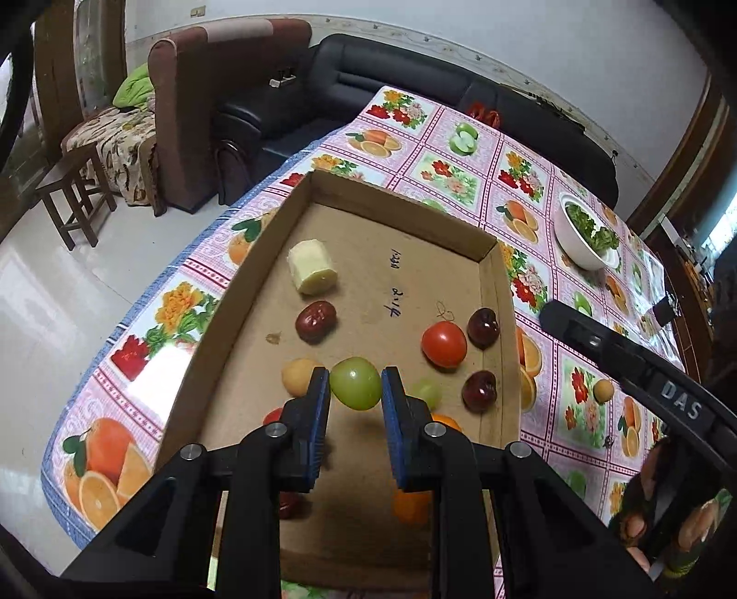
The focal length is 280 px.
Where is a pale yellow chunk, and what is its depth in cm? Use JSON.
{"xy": [312, 267], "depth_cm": 19.6}
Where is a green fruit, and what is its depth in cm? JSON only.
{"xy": [356, 390], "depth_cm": 11.2}
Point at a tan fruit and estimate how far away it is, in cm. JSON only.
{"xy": [295, 377], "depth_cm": 16.0}
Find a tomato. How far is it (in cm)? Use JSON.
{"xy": [443, 344], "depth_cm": 18.8}
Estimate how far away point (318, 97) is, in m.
1.155
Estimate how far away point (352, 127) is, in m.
0.388
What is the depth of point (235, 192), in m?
1.237
